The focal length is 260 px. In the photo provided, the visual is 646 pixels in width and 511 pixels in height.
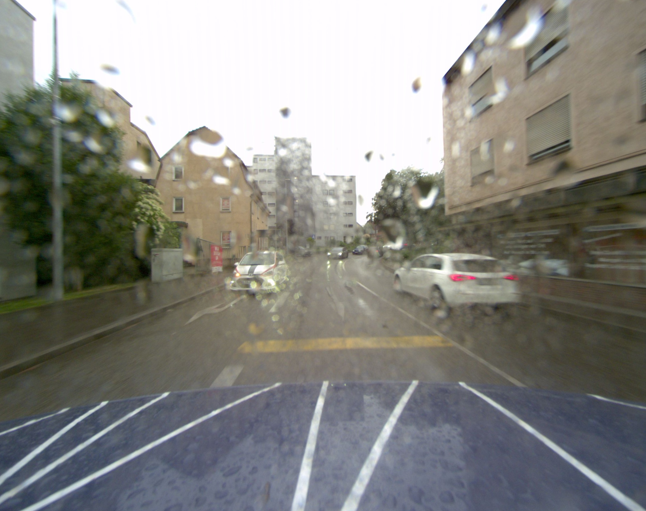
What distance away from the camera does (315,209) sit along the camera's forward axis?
62.3m

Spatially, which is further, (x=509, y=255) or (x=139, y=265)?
(x=139, y=265)

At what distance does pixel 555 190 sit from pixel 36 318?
13.5 metres

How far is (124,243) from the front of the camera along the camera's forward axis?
38.2 feet

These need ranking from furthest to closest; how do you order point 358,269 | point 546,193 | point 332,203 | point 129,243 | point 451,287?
1. point 332,203
2. point 358,269
3. point 129,243
4. point 546,193
5. point 451,287

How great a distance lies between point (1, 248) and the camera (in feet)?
32.0

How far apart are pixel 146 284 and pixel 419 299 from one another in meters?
12.0

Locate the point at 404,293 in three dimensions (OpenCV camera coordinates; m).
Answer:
(2.58, 1.18, 8.39)

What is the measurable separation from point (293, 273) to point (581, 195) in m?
13.8

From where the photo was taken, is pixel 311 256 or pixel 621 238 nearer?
pixel 621 238

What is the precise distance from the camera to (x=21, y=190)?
26.5 ft

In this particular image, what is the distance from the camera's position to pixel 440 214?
84.0 ft

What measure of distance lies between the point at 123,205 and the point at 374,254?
2961 cm

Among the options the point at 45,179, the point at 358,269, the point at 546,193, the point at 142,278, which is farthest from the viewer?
the point at 358,269

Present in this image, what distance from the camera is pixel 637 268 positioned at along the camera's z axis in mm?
6231

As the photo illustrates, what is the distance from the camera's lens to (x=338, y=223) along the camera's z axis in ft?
206

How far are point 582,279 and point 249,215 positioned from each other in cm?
2138

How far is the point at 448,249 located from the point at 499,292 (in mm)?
9454

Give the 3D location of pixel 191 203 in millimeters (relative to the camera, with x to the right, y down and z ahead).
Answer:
(-11193, -4441, 22761)

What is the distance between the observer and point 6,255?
32.4ft

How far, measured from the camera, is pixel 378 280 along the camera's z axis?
44.2 ft

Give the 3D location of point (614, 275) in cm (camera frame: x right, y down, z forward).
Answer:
(751, 51, 672)

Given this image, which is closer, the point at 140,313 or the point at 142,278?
the point at 140,313
